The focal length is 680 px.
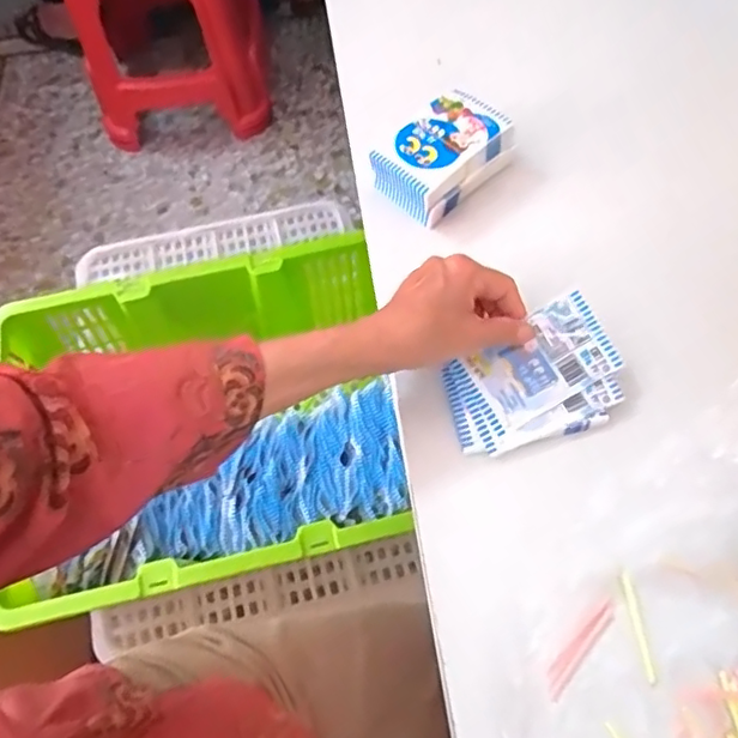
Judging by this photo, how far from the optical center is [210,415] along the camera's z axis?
384 mm

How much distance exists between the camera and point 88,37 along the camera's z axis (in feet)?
4.168

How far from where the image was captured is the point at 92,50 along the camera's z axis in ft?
4.261

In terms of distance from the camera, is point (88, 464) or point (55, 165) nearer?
point (88, 464)

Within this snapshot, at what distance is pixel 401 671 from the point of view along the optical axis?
1.728ft

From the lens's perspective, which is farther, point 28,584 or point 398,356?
point 28,584

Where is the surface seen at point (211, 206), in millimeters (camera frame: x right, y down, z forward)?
(-331, -341, 1419)

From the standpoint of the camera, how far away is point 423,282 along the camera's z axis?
0.447 meters

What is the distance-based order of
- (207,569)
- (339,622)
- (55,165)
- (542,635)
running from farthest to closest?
(55,165) > (207,569) > (339,622) > (542,635)

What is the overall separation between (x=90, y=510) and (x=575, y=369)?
0.325 m

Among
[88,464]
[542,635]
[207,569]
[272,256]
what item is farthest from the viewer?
[272,256]

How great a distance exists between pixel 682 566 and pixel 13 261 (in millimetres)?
1361

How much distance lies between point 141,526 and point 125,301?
0.250 metres

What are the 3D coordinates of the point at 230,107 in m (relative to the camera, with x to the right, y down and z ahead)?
(-0.287, -0.543, 1.400)

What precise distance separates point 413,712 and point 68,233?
1.202 metres

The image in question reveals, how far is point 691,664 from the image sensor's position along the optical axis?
400 millimetres

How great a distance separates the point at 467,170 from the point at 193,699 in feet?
1.441

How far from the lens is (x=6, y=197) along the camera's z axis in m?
1.410

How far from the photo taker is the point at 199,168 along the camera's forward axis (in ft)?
4.725

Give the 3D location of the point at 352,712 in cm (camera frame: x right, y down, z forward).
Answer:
(-1.2, 26.1, 51.3)

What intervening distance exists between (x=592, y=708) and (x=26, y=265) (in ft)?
4.356

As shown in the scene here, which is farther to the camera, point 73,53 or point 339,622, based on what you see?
point 73,53

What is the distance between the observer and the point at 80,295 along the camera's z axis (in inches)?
30.00
